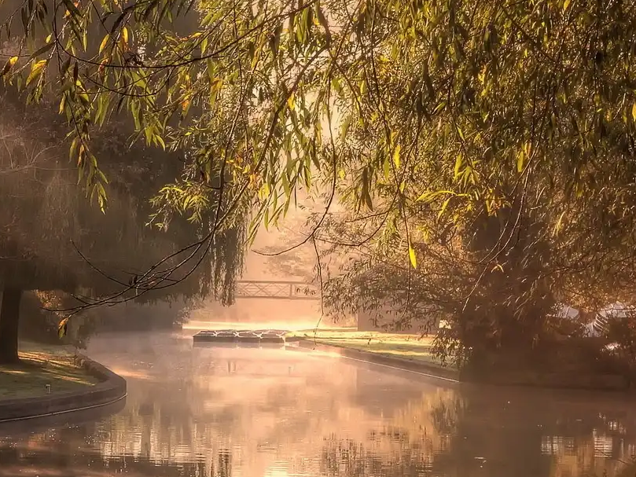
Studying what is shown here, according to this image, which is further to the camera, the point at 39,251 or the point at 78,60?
the point at 39,251

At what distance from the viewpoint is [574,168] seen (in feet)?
33.7

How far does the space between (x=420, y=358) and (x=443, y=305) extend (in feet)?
55.9

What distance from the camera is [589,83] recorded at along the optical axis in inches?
305

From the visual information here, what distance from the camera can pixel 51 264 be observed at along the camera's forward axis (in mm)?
37746

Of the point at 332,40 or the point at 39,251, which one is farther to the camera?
the point at 39,251

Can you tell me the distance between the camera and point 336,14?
27.8ft

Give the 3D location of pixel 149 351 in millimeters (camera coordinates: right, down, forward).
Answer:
(-8311, 5588, 67391)

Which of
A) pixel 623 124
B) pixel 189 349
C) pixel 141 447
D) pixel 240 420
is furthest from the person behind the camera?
pixel 189 349

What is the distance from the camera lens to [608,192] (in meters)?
14.2

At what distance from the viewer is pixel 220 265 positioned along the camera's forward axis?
4488cm

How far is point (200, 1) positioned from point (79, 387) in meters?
26.1

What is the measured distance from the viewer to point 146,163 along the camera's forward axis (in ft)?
128

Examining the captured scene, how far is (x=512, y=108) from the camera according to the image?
8.53 meters

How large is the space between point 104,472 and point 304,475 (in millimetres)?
2723

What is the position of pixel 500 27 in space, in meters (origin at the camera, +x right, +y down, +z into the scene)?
(0.96, -1.12, 7.37)

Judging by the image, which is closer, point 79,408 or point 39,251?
point 79,408

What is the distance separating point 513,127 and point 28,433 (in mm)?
17175

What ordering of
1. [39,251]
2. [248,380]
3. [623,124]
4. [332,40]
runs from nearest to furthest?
[332,40] → [623,124] → [39,251] → [248,380]

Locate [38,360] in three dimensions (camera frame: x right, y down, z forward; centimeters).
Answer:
(-868, 377, 4215)

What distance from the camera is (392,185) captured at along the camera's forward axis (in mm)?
7632

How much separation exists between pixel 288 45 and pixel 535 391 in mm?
35293

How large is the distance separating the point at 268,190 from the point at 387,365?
169ft
